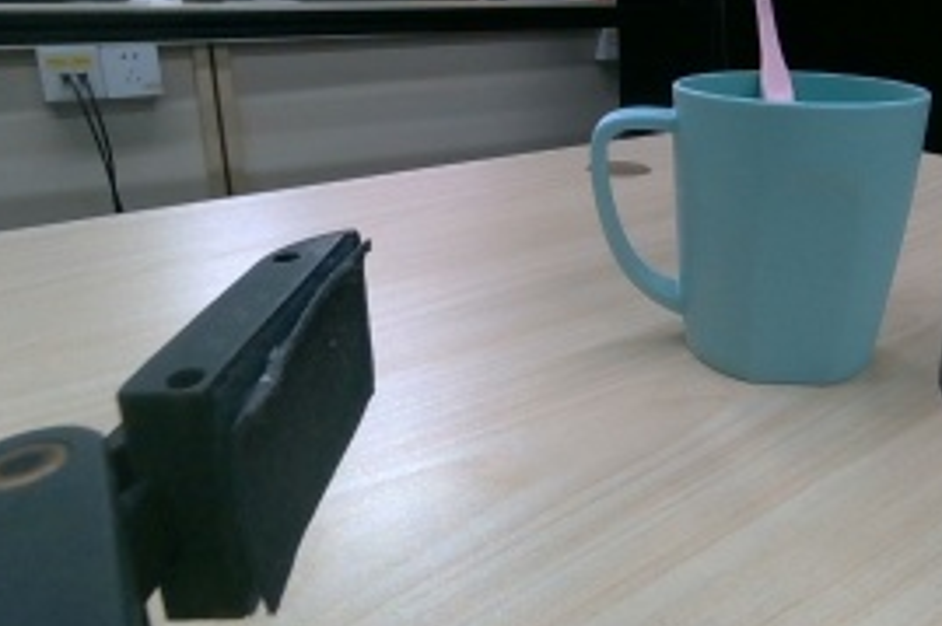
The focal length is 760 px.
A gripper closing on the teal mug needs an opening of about 10.7 centimetres.
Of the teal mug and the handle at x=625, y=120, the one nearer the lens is the teal mug.
